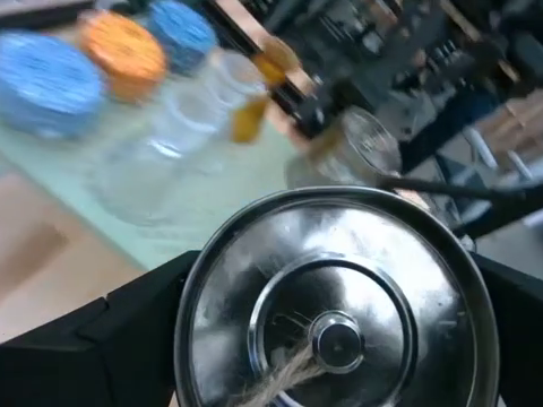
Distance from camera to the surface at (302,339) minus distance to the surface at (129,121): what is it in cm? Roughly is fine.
-22
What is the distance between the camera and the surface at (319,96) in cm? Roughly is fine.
71
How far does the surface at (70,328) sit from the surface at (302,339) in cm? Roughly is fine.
5
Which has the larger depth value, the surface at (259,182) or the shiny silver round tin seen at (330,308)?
surface at (259,182)
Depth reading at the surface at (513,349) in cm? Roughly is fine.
8
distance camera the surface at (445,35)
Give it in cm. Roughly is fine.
37
